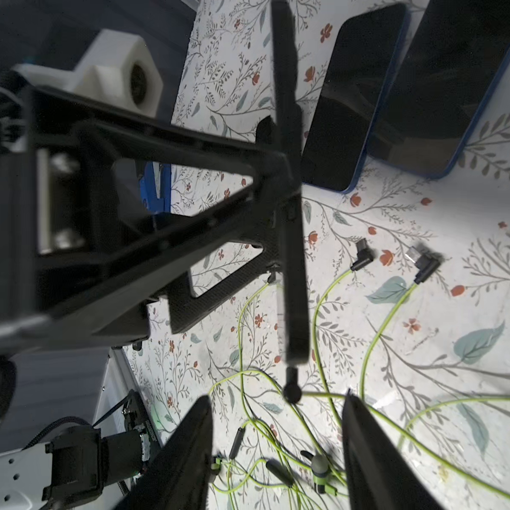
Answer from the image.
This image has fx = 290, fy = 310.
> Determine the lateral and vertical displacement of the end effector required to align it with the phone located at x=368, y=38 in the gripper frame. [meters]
Right: 0.073 m, then up: 0.131 m.
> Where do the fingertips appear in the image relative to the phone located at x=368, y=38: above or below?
Below.
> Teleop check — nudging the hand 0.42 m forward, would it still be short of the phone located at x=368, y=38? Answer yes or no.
No.
